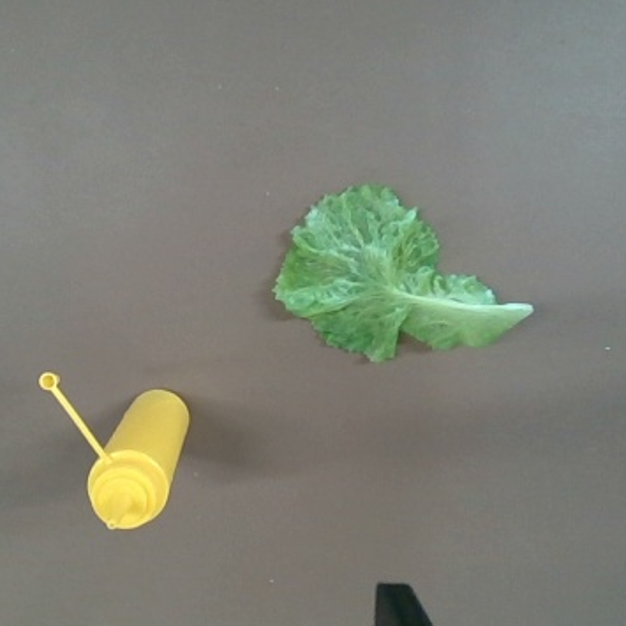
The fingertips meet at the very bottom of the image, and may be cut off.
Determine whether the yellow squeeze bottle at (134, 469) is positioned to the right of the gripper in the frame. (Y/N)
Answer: N
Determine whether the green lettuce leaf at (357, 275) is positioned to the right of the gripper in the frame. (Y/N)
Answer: Y
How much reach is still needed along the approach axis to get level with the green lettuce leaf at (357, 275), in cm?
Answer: 33.5 cm
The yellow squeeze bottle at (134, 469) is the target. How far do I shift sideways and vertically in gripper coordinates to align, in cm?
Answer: left 3.9 cm / down 3.4 cm
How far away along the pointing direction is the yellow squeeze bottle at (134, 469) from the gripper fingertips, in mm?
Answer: 221 mm
